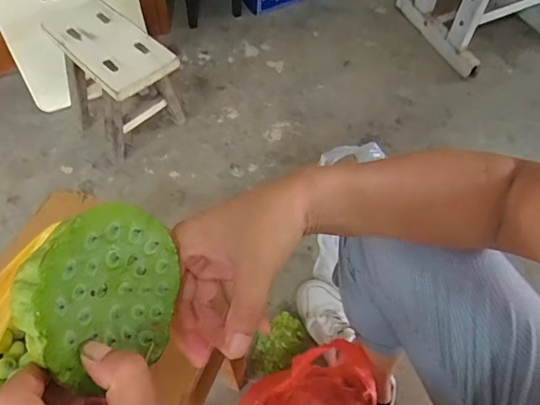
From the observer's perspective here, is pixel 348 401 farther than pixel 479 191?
Yes

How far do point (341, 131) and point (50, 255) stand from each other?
36.21 inches

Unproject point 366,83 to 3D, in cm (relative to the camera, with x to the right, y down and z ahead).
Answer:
(23.2, -29.1, 113.4)

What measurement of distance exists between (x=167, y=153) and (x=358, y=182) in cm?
74.1

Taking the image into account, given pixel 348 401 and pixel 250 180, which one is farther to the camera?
pixel 250 180

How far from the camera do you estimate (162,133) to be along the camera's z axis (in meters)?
1.037

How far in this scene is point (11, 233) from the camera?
89.6cm

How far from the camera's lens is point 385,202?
34.7cm

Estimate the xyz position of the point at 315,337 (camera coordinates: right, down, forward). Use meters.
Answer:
(0.078, 0.231, 0.787)

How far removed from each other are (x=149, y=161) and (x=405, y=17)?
769 mm

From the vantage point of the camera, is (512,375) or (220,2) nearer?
(512,375)

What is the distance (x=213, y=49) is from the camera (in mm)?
1237

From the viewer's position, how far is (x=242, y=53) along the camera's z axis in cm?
119.8

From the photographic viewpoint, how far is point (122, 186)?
965 millimetres

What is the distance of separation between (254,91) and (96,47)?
40.9 cm

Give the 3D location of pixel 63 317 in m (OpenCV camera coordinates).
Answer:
(-0.098, 0.055, 0.208)

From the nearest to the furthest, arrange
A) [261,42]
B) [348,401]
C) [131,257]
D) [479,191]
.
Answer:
[131,257] → [479,191] → [348,401] → [261,42]

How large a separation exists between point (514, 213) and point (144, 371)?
0.973ft

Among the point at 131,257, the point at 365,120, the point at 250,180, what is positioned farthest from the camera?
the point at 365,120

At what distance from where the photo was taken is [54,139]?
3.381 ft

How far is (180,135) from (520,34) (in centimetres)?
87.2

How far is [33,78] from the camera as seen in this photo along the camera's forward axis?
3.233ft

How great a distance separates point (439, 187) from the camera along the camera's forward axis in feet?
1.179
